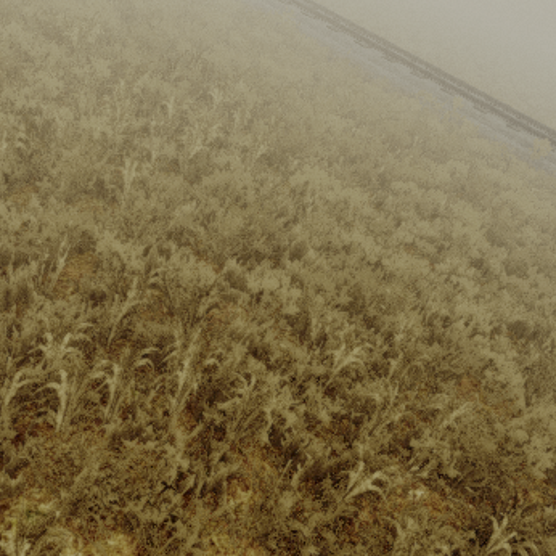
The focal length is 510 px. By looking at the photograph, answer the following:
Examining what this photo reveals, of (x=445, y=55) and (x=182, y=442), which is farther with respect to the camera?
(x=445, y=55)

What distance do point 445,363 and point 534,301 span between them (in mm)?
2812

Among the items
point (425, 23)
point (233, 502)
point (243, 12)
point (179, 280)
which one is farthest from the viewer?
point (425, 23)

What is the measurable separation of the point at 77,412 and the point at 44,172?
2.81 metres

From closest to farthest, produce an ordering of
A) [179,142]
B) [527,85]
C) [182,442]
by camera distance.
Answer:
[182,442]
[179,142]
[527,85]

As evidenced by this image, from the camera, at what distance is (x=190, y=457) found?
3.73 m

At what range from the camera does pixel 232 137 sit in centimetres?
762

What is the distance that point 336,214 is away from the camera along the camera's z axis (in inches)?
278

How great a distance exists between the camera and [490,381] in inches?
217

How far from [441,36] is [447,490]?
2973 cm

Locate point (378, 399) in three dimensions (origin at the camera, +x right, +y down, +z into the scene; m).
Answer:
(0.83, 0.96, 4.30)

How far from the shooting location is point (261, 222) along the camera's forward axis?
568cm

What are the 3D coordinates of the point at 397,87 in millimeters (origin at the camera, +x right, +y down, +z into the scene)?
(3389, -5396, 13828)

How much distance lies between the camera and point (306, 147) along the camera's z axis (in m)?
7.85

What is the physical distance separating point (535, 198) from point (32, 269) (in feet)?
31.9

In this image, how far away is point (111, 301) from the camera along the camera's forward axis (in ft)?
13.5

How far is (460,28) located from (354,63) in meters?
29.2

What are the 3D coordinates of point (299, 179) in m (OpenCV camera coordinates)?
(0.31, -1.38, 6.93)

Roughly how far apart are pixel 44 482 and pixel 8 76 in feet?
17.3

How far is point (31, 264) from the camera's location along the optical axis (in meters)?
4.26

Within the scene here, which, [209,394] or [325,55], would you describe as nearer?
[209,394]

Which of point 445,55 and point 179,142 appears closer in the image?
point 179,142

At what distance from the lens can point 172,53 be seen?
9646 mm
